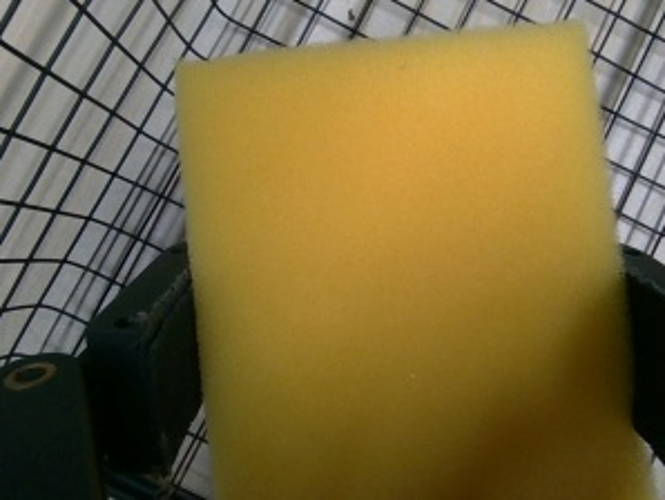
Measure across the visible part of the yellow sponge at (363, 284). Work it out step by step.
Actual span ≈ 6.9 cm
Endpoints: (196, 302), (620, 257)
Apparent span = sqrt((620 - 196)^2 + (302 - 257)^2) = 426 px
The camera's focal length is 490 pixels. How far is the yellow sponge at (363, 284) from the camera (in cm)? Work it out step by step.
Distance = focal length * actual span / apparent span = 490 * 6.9 / 426 = 7.9 cm
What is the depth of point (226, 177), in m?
0.08
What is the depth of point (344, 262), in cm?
7.6
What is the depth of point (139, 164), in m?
0.13
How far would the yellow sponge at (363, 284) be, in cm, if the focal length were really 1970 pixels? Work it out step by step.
Distance = focal length * actual span / apparent span = 1970 * 6.9 / 426 = 31.9 cm
